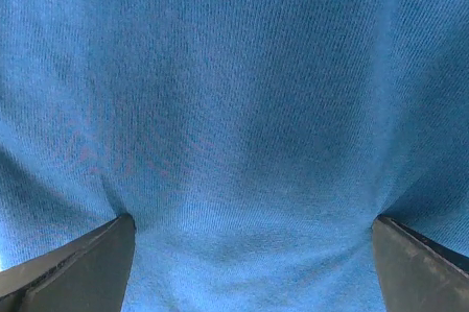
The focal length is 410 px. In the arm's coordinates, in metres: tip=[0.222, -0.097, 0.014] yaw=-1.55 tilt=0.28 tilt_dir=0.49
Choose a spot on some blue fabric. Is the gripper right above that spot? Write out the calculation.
Blue fabric: at (253, 87)
Going straight down, the gripper lands at: (252, 227)
Offset right in the picture ~ 0.001 m
Offset up in the picture ~ 0.057 m
Picture right, in the arm's axes = (cos(yaw), sin(yaw)) = (cos(-1.55), sin(-1.55)) = (0.021, -1.000)
Picture up, in the arm's axes = (-sin(yaw), cos(yaw)) = (1.000, 0.021)
Move = offset right * picture right + offset up * picture up = 0.001 * (0.021, -1.000) + 0.057 * (1.000, 0.021) = (0.057, 0.000) m
New position = tip + move = (0.222, -0.097) + (0.057, 0.000) = (0.279, -0.097) m
Length of the move = sqrt(0.057**2 + 0.000**2) = 0.057 m
Lined up (within 0.02 m)? 0.057 >= 0.02, so no
